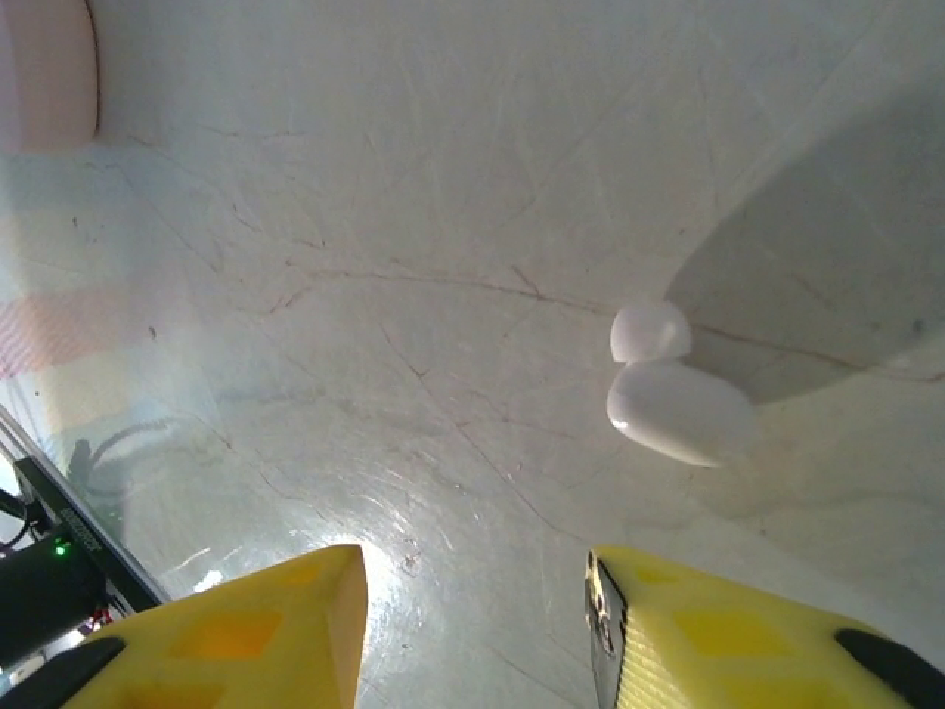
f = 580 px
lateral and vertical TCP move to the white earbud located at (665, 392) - 0.033m to the right, 0.023m up
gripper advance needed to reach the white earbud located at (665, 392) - 0.019m
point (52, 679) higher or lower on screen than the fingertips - Lower
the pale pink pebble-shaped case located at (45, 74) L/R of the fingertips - Left
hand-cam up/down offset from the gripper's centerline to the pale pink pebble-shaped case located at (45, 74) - 0.072m up
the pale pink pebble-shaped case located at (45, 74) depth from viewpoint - 0.171m
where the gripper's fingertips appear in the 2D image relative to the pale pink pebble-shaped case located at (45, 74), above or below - Below
